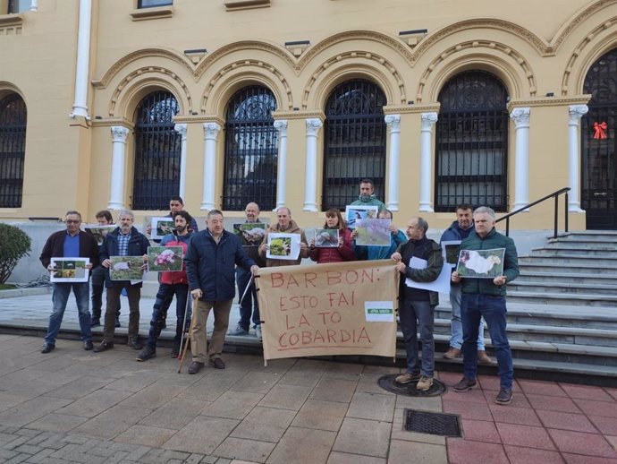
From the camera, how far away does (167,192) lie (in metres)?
12.7

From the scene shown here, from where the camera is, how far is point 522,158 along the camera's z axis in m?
10.2

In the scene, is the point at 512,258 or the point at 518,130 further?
the point at 518,130

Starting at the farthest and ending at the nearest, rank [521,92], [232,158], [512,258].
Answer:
[232,158], [521,92], [512,258]

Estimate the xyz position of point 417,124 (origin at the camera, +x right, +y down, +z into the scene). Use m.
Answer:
(2.72, -2.70, 10.76)

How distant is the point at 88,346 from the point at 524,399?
578 centimetres

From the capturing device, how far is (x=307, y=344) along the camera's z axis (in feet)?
17.7

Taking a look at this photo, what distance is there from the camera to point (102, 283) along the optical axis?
7352 millimetres

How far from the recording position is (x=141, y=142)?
516 inches

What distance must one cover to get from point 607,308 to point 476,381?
3634 mm

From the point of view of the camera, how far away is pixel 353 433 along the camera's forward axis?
3807 millimetres

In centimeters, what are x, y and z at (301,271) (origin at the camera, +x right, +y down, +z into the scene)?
(-8, 50, 543)

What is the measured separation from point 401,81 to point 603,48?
4.63m

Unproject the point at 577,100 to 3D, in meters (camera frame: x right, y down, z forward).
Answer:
(6.17, -3.01, 9.87)

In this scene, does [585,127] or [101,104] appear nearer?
[585,127]

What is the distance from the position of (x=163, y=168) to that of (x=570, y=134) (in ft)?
35.5

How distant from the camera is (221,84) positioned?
11930 millimetres

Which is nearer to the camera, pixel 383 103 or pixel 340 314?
pixel 340 314

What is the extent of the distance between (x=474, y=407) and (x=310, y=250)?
8.96 ft

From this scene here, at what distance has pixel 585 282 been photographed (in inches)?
313

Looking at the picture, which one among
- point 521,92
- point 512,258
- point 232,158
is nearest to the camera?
point 512,258

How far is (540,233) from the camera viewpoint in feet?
32.1

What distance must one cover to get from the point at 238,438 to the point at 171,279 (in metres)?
2.89
